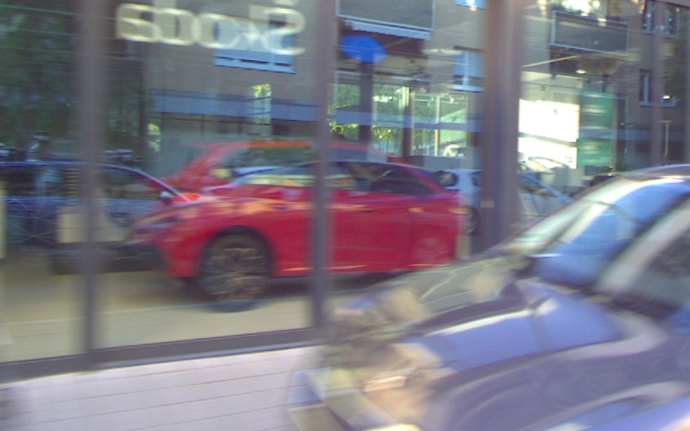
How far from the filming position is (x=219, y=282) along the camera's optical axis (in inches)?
298

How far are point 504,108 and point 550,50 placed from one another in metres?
21.8

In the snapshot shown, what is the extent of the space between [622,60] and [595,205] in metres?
25.4

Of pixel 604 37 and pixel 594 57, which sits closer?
pixel 604 37

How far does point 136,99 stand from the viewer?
18.6 m

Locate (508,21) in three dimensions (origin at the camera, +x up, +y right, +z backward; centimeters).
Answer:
(163, 142, -592)

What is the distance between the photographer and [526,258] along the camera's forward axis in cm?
299

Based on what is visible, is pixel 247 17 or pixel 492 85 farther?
pixel 247 17

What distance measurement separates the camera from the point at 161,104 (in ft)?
62.3

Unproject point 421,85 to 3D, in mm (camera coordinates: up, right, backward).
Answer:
(4083, 2484, -22599)

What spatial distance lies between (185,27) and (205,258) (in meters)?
14.0

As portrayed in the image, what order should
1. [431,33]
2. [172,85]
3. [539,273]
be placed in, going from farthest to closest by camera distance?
1. [431,33]
2. [172,85]
3. [539,273]

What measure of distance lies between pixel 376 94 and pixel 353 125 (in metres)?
1.20

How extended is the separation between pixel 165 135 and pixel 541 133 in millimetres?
12900

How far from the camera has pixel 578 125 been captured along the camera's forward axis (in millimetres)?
24487

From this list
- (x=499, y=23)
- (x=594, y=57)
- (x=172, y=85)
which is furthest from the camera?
(x=594, y=57)

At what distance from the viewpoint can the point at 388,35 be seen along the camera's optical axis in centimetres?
2373

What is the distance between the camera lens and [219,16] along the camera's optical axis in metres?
20.3

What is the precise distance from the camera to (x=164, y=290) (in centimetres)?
743

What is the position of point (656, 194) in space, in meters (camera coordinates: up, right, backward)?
(0.10, 1.52, -3.26)

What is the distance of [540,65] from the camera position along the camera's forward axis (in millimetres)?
24390

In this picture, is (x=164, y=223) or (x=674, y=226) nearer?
(x=674, y=226)

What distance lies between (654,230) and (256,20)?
60.2 ft
